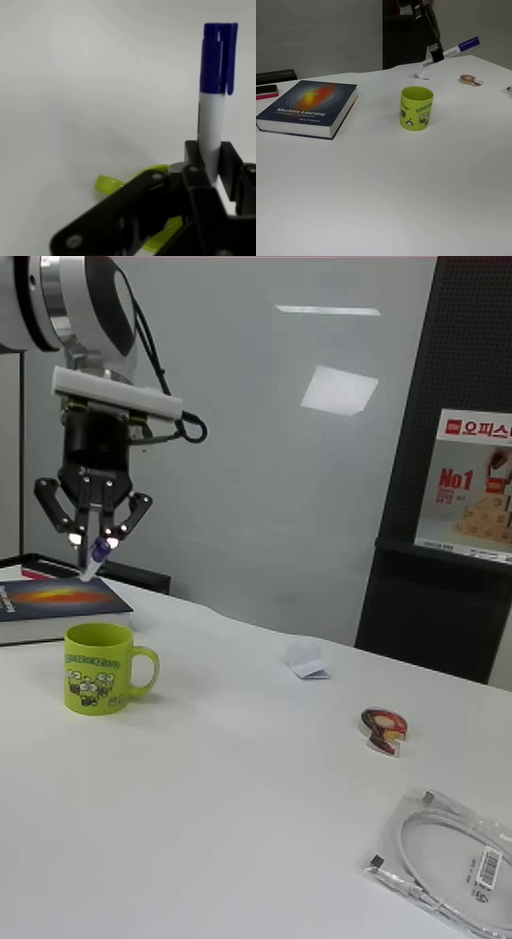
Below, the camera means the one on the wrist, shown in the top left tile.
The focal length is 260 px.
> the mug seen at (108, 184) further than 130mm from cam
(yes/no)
Yes.
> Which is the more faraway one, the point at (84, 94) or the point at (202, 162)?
The point at (84, 94).
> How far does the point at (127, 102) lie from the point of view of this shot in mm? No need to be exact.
About 377mm.
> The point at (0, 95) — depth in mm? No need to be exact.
About 389mm.
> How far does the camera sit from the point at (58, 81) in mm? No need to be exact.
About 388mm.
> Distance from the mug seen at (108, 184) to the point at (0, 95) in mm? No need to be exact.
About 216mm.
